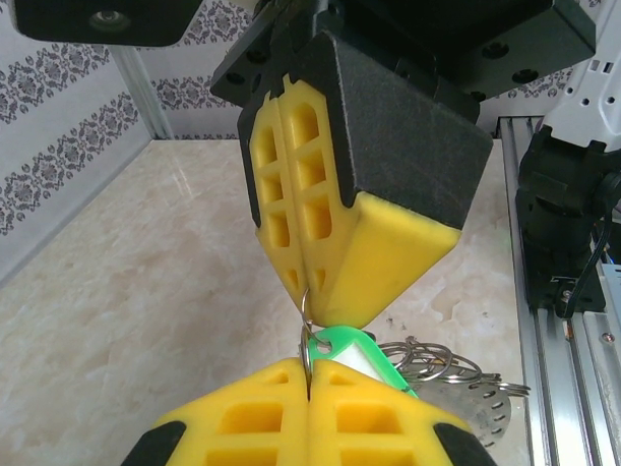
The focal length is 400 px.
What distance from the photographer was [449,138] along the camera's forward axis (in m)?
0.102

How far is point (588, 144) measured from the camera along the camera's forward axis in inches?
14.16

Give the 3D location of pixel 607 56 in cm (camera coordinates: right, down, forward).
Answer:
(24.8, -14.7, 33.3)

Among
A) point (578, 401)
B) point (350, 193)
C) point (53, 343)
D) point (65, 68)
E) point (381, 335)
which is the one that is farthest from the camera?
point (65, 68)

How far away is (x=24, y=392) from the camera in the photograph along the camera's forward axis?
0.449m

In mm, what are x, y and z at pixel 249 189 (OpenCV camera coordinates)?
(-19, -13, 125)

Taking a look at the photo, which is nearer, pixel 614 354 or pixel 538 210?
pixel 614 354

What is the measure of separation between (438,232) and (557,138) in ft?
1.183

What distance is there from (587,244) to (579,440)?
0.212 metres

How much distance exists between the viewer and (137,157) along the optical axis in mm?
838

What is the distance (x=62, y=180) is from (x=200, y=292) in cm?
41.4

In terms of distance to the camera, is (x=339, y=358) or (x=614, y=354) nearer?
(x=339, y=358)

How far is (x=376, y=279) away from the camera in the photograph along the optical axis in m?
0.098

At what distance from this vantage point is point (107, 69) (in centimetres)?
80.6

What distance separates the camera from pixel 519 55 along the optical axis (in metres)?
0.108

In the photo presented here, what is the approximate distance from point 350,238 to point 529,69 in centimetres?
7.6

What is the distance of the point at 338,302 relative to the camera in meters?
0.099

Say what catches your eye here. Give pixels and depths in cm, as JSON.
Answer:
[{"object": "green-tagged key", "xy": [346, 350], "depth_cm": 9.6}]
